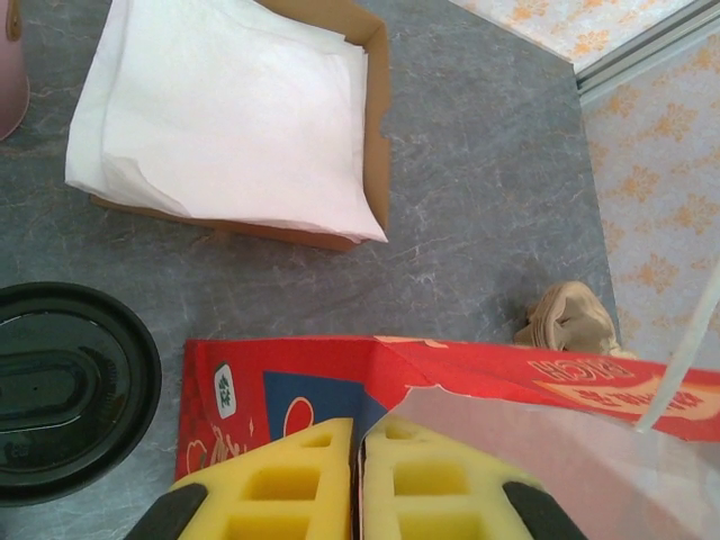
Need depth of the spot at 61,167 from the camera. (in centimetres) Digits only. 29.8
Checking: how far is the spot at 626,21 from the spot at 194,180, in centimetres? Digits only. 68.4
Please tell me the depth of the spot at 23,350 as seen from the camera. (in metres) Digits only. 0.171
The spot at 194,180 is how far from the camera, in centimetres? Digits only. 27.7
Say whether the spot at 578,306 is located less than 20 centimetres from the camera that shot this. No
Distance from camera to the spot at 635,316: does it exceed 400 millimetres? Yes
